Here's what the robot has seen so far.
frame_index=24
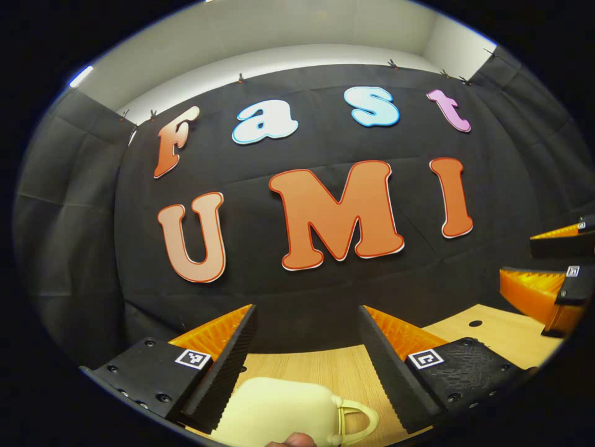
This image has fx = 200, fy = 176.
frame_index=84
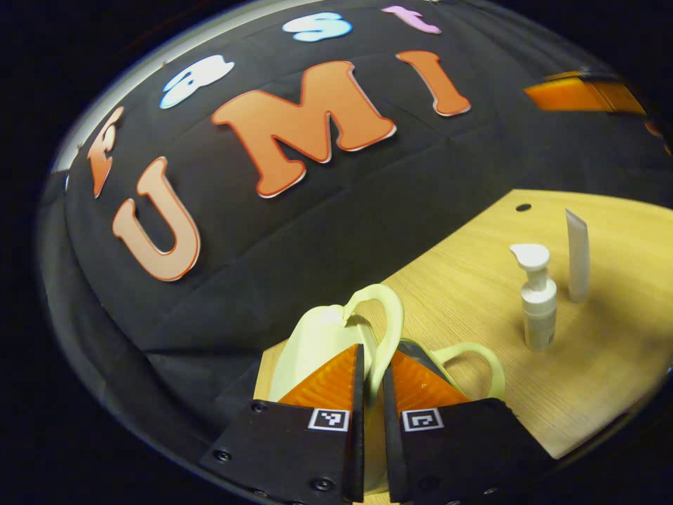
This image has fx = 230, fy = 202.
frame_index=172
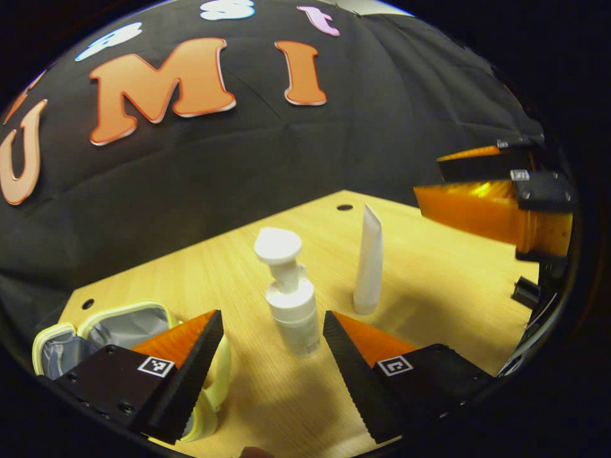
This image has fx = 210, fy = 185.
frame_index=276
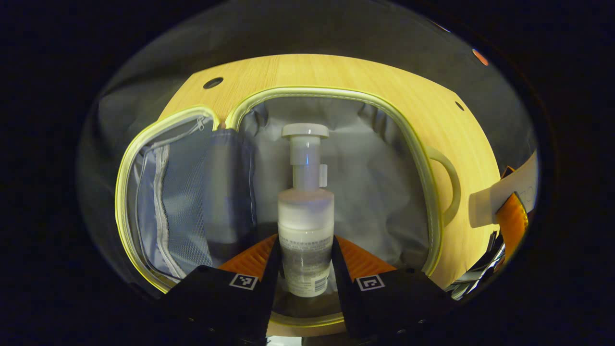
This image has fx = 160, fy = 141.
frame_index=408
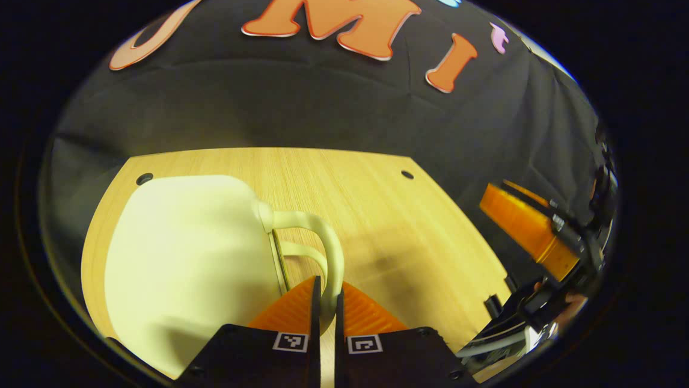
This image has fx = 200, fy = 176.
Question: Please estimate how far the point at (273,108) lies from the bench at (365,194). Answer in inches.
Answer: 14.8 inches.

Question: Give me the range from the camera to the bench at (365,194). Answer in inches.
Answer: 21.8 inches.

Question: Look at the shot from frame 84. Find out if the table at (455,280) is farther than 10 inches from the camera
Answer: Yep.

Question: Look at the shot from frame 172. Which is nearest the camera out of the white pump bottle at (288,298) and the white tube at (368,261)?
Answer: The white pump bottle.

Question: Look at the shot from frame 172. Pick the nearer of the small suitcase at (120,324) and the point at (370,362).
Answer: The point at (370,362).

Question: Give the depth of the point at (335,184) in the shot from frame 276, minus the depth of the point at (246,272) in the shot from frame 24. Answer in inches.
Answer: -15.8 inches.

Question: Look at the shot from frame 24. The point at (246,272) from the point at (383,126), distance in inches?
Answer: 28.4 inches.

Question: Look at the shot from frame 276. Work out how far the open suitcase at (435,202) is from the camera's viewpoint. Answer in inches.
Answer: 4.4 inches.

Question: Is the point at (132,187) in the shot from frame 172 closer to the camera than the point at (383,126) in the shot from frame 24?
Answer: Yep.

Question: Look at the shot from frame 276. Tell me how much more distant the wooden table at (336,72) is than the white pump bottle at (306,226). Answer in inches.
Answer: 7.3 inches.

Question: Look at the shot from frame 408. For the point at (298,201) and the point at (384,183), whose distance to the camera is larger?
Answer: The point at (384,183).

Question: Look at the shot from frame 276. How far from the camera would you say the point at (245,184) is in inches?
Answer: 5.9 inches.

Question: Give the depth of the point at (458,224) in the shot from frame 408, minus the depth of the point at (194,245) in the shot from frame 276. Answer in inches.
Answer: 17.5 inches.

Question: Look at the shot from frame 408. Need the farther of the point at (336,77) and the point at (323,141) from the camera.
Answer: The point at (323,141).

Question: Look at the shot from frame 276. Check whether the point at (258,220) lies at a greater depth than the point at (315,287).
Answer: Yep.

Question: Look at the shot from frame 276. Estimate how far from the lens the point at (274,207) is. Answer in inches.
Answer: 6.7 inches.

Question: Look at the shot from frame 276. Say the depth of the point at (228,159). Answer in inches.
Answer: 5.1 inches.

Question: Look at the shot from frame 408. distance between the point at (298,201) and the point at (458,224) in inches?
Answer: 20.5 inches.

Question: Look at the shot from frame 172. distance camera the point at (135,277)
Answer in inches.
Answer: 15.7 inches.

